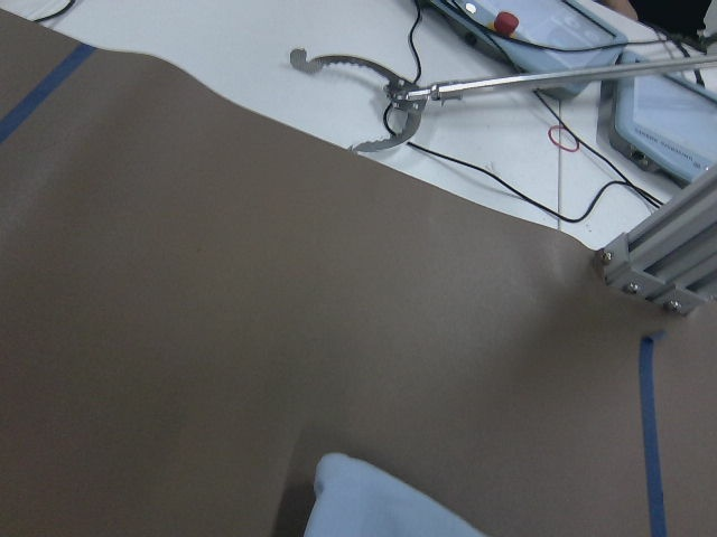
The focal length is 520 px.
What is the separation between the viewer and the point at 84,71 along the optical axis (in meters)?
0.313

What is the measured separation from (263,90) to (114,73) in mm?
201

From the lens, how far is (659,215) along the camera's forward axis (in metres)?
0.321

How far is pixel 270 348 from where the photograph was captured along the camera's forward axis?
25.9cm

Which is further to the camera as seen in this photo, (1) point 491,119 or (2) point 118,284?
(1) point 491,119

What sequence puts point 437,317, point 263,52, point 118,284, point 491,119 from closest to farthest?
point 118,284 → point 437,317 → point 263,52 → point 491,119

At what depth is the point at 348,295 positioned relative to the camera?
0.949 feet

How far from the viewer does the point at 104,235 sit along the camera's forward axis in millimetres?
263

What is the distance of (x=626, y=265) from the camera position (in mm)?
338

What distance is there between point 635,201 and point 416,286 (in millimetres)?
416

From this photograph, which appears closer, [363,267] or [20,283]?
[20,283]

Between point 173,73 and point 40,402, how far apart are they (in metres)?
0.217

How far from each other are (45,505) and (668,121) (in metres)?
0.737

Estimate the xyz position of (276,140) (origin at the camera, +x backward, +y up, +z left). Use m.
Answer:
(-0.333, 0.084, 0.053)

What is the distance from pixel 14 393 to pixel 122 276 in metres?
0.068

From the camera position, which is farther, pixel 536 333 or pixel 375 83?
pixel 375 83

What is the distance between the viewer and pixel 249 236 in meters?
0.289

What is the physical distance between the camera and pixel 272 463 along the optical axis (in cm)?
23.1

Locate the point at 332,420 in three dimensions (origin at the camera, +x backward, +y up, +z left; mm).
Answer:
(-250, -71, 13)

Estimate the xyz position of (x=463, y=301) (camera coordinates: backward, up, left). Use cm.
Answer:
(-31.2, -1.8, -6.2)

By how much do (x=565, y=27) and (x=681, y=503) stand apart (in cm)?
60.9

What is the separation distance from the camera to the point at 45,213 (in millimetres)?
259

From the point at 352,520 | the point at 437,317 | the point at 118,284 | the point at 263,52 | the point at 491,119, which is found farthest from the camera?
the point at 491,119
